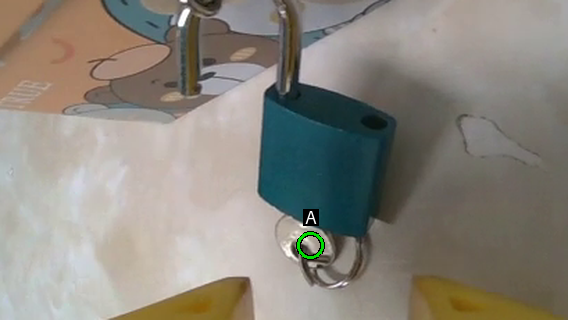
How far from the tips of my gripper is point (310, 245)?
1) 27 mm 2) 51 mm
1)
